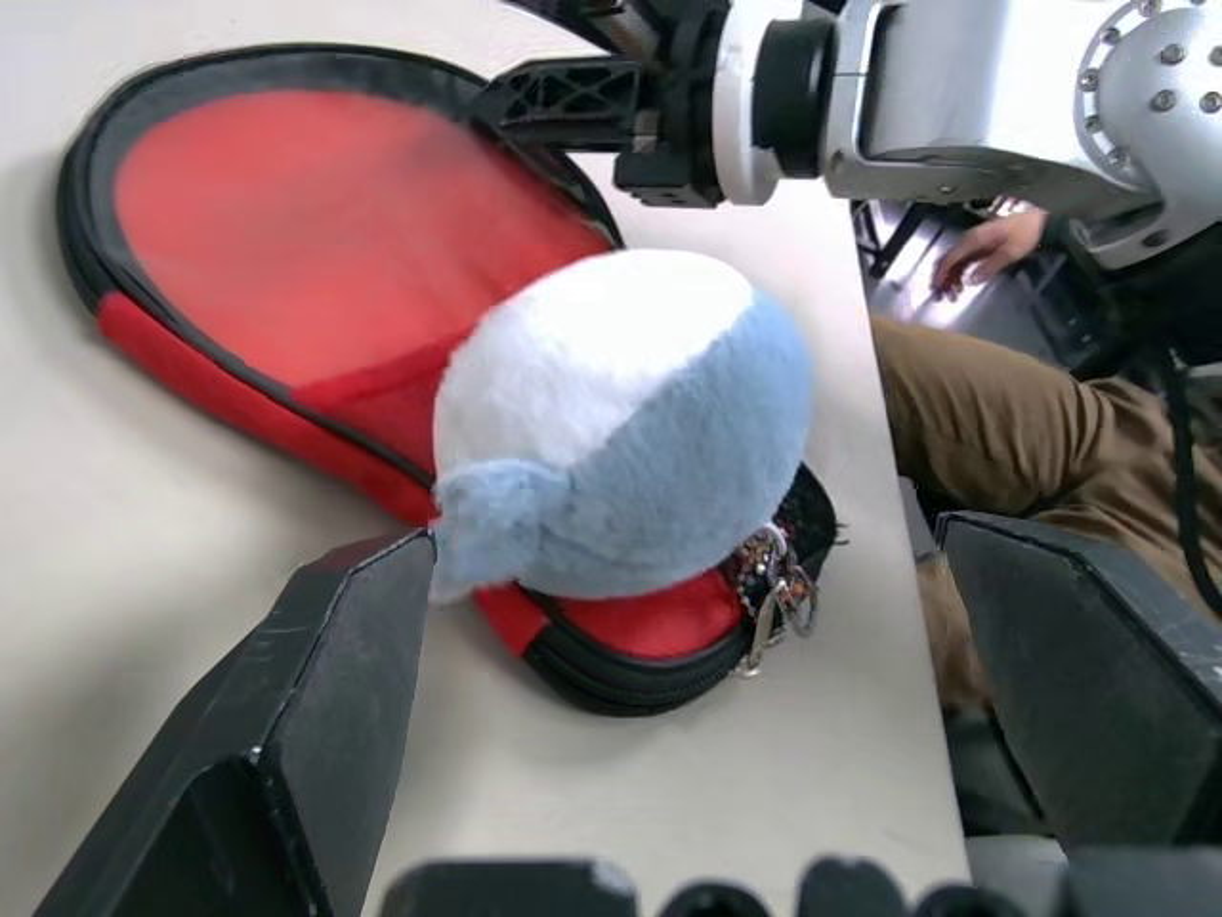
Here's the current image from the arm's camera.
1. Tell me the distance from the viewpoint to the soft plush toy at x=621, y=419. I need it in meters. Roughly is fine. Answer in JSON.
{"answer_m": 0.14}
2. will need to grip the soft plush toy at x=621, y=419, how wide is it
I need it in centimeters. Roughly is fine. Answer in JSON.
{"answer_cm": 8}
